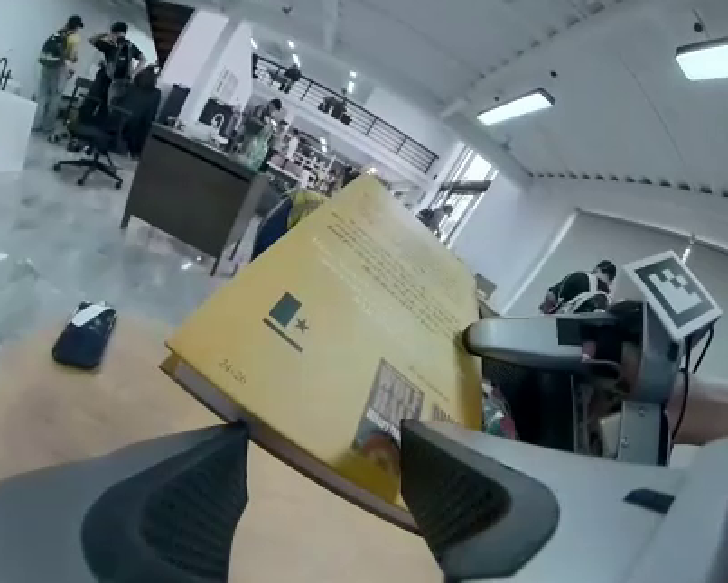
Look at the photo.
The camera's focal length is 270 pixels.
**Question:** Please tell me the depth of the book @ [338, 302] as seen from the camera. Measure in centimeters.
**Answer:** 11.9

**Question:** Give an estimate of the distance between the book @ [338, 302] and point [351, 441]. Measure in centimeters.
**Answer:** 5.7

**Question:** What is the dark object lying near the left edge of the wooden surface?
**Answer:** A dark computer mouse or similar small device

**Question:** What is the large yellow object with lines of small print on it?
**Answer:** It is a book with a yellow cover.

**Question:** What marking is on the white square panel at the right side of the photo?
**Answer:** It has a black and white blocky pattern, like a square fiducial marker.

**Question:** distance camera point [217, 105]
Measure in centimeters.
**Answer:** 340.7

